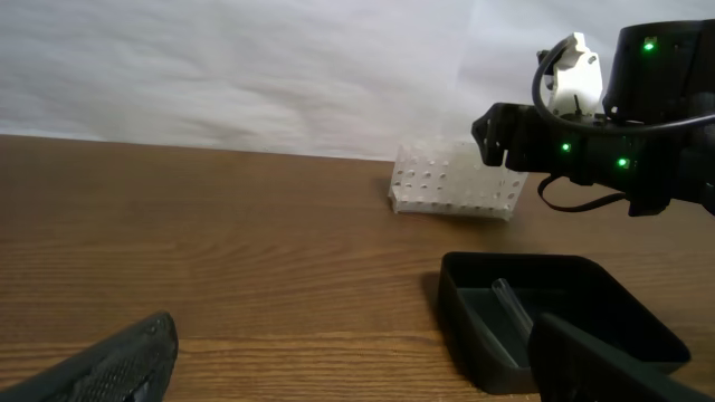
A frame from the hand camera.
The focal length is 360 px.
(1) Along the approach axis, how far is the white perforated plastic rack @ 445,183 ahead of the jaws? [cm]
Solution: 38.7 cm
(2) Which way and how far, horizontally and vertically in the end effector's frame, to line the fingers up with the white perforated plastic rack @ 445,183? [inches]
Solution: right: 4.1 in / down: 4.8 in
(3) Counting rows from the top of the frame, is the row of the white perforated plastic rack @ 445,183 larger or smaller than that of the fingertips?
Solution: smaller
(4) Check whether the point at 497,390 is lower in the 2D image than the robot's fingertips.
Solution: yes
